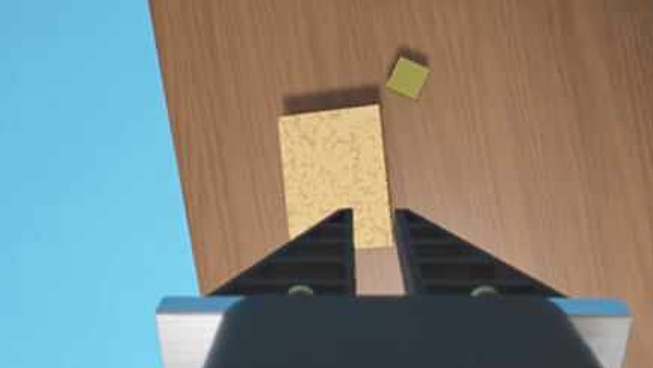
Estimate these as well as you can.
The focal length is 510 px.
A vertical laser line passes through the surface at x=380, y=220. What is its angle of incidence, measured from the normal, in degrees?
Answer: around 0 deg
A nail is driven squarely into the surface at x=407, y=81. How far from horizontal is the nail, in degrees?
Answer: around 90 deg
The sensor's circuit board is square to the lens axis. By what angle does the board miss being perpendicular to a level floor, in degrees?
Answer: around 80 deg
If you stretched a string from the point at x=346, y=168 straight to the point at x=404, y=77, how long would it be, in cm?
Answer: around 8 centimetres
